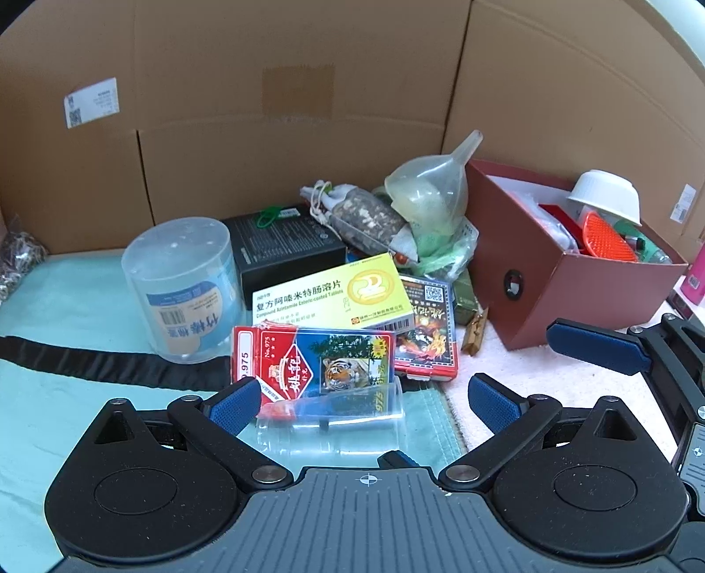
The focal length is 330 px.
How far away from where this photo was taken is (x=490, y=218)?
28.1cm

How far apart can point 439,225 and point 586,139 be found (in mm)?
274

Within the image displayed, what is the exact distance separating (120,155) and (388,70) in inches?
11.63

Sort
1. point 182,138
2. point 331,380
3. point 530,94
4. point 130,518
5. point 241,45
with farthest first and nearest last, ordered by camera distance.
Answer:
point 530,94 → point 182,138 → point 241,45 → point 331,380 → point 130,518

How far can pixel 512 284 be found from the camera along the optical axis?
0.259 metres

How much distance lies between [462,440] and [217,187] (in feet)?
1.086

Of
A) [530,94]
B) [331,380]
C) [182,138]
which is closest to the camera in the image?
[331,380]

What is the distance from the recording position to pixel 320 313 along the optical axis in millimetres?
236

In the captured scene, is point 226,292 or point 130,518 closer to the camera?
point 130,518

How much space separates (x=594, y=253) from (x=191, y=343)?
373mm

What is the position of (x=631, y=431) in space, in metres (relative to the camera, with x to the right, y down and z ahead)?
(0.073, 0.036, 0.063)

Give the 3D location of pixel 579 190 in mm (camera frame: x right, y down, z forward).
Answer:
(268, -139, 335)

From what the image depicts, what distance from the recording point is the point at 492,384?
11.6cm

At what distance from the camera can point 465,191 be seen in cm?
29.8

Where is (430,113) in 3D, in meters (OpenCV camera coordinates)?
(0.068, -0.197, 0.303)

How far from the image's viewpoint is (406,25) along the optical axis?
23.4 cm

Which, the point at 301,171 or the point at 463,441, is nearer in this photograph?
the point at 463,441

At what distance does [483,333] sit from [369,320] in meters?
0.117

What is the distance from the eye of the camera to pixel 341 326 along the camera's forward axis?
225 mm

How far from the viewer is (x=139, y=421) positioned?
0.071m

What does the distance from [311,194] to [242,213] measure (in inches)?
3.47

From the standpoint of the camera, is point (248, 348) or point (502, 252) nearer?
point (248, 348)

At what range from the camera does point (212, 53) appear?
21.8cm
